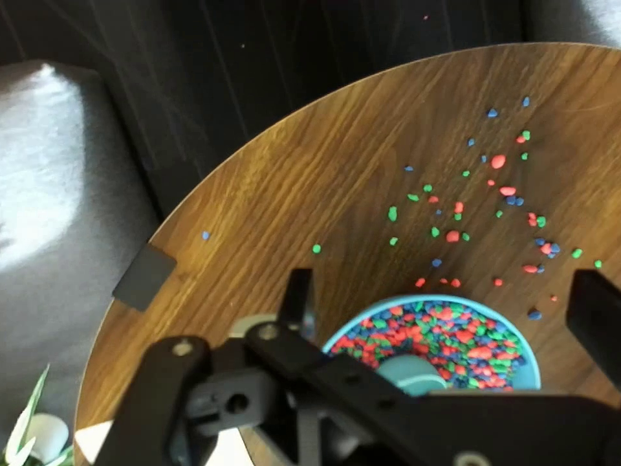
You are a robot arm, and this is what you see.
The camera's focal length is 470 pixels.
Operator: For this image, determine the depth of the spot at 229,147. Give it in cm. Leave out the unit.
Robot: 131.1
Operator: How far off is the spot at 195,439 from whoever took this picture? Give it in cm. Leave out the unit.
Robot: 9.9
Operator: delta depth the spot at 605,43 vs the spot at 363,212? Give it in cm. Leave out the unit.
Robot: 59.5
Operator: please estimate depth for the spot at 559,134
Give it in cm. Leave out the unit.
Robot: 34.5
